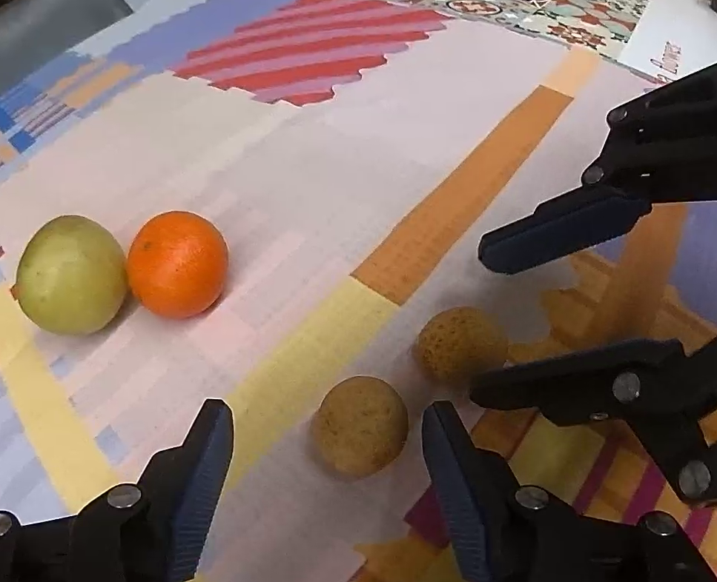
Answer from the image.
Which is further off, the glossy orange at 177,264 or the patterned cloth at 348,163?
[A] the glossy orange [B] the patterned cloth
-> B
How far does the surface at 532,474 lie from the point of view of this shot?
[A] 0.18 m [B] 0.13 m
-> B
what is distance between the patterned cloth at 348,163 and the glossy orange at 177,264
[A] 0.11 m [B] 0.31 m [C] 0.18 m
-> A
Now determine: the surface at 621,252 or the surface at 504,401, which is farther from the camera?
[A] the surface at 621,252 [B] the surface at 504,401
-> A
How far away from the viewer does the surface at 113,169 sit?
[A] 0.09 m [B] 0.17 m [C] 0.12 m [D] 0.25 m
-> D
